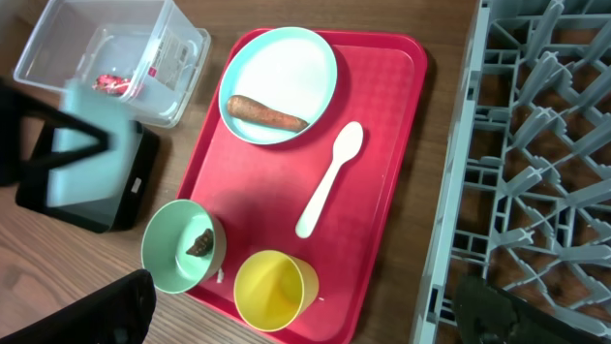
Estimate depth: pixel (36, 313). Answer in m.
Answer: 0.526 metres
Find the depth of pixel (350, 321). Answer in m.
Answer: 0.344 metres
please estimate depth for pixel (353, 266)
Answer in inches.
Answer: 14.4 inches
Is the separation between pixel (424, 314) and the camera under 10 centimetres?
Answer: no
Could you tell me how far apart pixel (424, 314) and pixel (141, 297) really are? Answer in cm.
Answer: 22.3 centimetres
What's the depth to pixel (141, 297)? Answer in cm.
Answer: 8.7 centimetres
